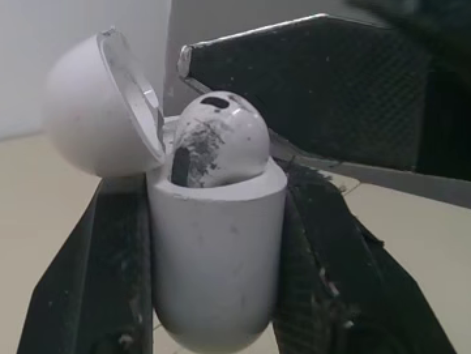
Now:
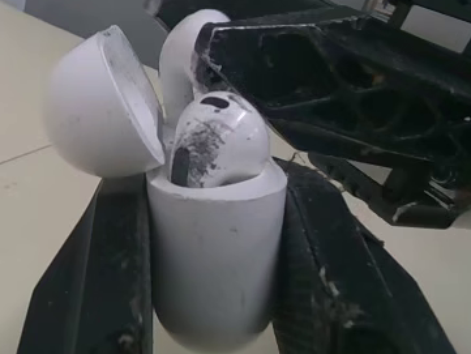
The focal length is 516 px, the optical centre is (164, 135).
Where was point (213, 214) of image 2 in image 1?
moved
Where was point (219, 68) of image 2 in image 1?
moved
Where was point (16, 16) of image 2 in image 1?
hidden
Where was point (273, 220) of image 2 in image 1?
on the gripper
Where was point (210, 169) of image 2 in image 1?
moved
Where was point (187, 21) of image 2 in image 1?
moved
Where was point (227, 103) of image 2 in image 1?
on the gripper
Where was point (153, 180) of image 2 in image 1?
moved
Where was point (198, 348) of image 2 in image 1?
on the gripper
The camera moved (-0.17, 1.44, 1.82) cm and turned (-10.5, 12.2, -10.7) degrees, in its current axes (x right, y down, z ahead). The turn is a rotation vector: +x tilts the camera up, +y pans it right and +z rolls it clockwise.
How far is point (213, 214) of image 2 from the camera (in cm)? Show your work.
In image 1: it moved, so can't triangulate
Estimated depth: about 6.7 cm
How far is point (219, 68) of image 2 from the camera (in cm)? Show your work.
In image 1: it moved, so can't triangulate
Estimated depth: about 8.6 cm
